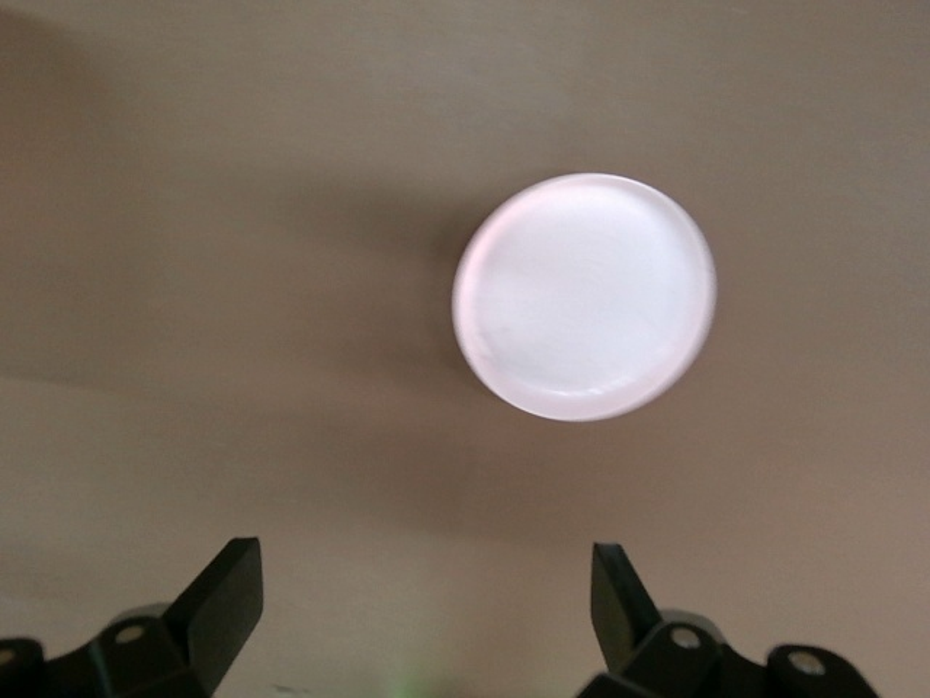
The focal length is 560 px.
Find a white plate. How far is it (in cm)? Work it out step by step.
Position in the image: (583, 297)
Opposite edges: (454, 296), (714, 296)
Apparent size = 714 - 454 = 260 px
True size ~ 18.8 cm
Depth = focal length * true size / apparent size = 560 * 18.8 / 260 = 40.5 cm
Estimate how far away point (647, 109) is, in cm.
37.7
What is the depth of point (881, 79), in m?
0.371
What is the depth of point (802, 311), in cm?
43.1
